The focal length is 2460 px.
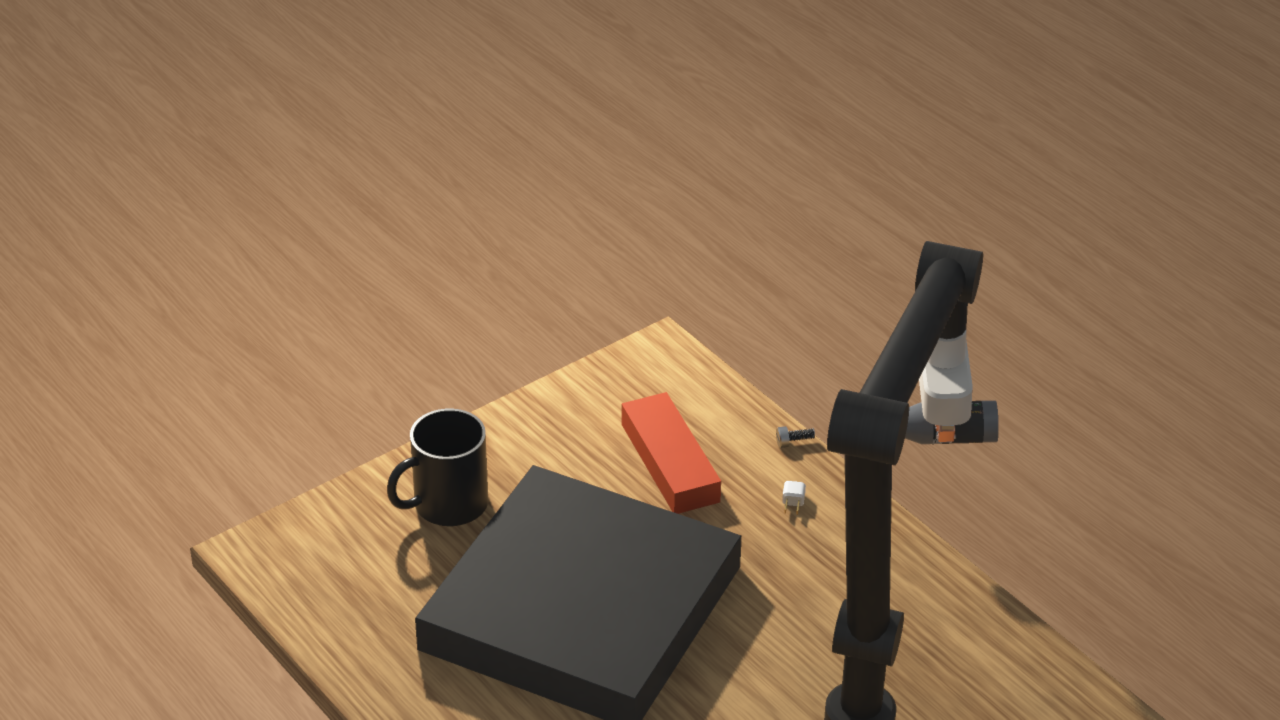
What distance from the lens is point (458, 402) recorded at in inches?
150.00

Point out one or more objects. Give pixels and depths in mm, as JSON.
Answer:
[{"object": "plug", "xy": [793, 494], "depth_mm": 2612}, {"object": "block", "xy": [671, 453], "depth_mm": 2640}]

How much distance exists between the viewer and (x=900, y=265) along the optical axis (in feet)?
13.400

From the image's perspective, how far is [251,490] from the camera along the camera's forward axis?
3.654 meters

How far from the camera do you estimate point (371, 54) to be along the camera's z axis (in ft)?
14.953

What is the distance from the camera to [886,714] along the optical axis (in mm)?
2353

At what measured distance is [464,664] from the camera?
243.7 cm

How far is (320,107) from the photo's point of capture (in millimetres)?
4424

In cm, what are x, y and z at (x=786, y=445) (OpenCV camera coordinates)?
(16.0, 9.3, 268.5)

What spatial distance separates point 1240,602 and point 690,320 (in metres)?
0.993

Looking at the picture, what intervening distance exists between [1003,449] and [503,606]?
1472 millimetres

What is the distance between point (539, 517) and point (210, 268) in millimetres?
1668

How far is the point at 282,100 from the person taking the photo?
174.79 inches

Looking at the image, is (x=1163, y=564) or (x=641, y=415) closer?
(x=641, y=415)

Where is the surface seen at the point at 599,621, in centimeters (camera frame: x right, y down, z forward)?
(-4.0, 25.8, 242.7)

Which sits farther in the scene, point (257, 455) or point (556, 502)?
point (257, 455)

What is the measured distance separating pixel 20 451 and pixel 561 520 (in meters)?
1.456

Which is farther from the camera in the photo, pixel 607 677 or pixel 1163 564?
pixel 1163 564
